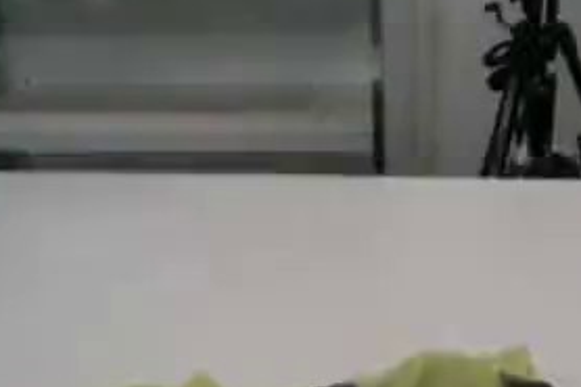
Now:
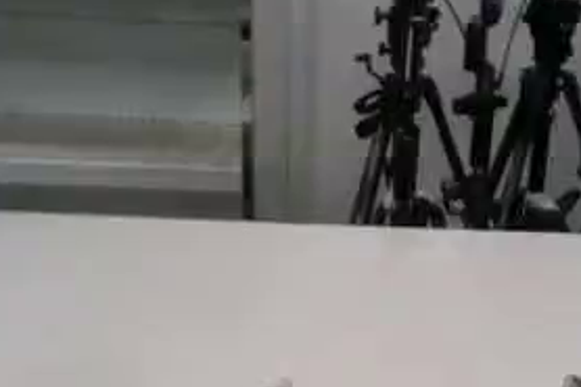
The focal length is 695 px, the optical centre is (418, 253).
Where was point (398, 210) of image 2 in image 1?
[531, 166]
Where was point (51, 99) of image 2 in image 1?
[187, 69]
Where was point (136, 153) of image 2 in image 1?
[268, 117]
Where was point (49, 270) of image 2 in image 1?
[192, 231]
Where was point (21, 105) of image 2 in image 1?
[161, 76]
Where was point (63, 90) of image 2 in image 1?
[198, 60]
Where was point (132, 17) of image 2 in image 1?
out of view
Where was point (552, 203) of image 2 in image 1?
out of view
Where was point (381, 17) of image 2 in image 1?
out of view
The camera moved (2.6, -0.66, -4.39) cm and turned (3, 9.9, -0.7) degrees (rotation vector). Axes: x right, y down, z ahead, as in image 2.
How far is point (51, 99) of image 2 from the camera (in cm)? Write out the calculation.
Same point in image 1: (187, 69)
Lens distortion: small
Without the rotation = (187, 69) rotated by (-3, -9.9, 0.7) degrees = (50, 91)
Shift in y = 91 - 99 = -8 px, too small to triangulate
Estimated depth: about 145.6 cm
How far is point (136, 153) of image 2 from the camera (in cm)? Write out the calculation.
Same point in image 1: (268, 117)
Lens distortion: small
Without the rotation = (268, 117) rotated by (-3, -9.9, 0.7) degrees = (140, 146)
Shift in y = 146 - 153 = -7 px, too small to triangulate
Estimated depth: about 120.7 cm
